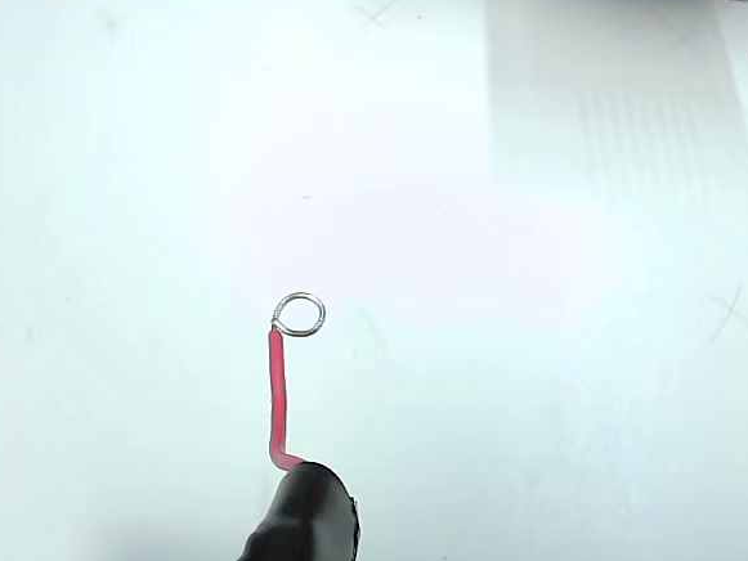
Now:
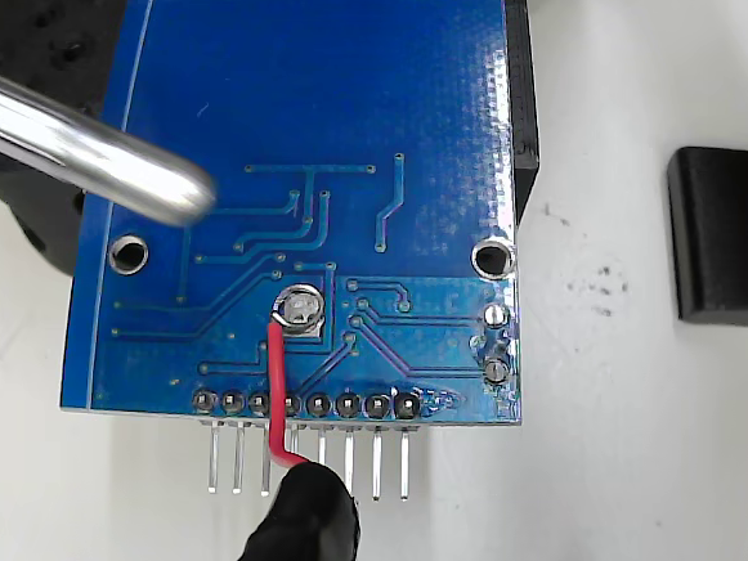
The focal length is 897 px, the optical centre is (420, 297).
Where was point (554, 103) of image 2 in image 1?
out of view
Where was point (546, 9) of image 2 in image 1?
out of view
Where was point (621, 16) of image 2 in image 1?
out of view
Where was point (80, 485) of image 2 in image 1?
[463, 91]
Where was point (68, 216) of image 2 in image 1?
out of view
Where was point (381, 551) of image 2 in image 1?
[704, 137]
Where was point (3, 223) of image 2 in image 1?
out of view
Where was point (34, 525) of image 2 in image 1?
[418, 120]
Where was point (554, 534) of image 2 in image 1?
out of view
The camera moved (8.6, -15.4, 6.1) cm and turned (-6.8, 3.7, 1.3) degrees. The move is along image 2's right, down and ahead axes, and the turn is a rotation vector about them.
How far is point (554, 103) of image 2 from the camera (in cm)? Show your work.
Match in image 1: out of view, so can't triangulate
Depth ≈ 26.1 cm
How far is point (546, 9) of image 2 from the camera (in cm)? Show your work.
Match in image 1: out of view, so can't triangulate
Depth ≈ 27.3 cm
